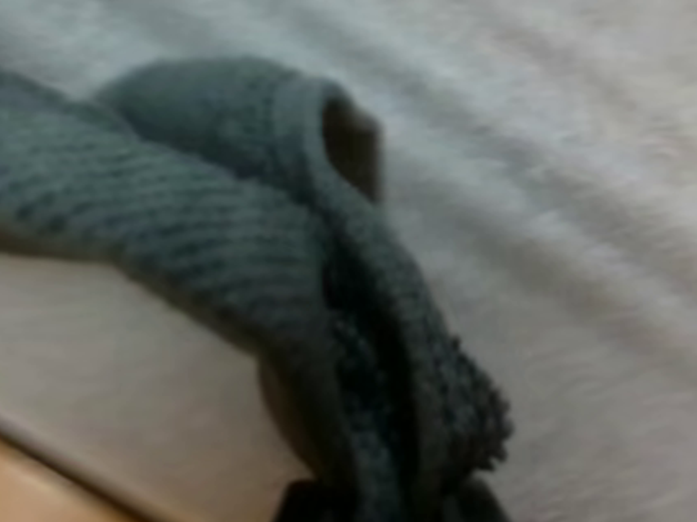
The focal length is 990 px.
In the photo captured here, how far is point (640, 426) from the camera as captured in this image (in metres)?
0.360

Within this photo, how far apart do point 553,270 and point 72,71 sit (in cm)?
18.2

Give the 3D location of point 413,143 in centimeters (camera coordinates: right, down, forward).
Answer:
(2.3, -4.2, 35.4)

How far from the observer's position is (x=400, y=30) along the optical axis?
0.356m

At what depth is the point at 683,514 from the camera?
0.360 m

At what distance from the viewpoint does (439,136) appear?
1.167 ft

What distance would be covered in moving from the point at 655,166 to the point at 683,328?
0.195 feet

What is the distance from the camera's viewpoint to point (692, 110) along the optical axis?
1.207 feet

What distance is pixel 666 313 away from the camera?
1.191 ft

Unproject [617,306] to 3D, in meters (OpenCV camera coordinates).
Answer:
(0.097, 0.016, 0.361)

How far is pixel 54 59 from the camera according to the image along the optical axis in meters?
0.339

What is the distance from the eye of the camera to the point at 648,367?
36.1 centimetres

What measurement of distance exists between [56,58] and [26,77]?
12mm

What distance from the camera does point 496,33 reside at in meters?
0.360

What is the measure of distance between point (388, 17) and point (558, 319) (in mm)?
124

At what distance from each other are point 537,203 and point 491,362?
5.9 cm

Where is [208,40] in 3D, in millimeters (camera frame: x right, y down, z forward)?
(-49, -78, 347)
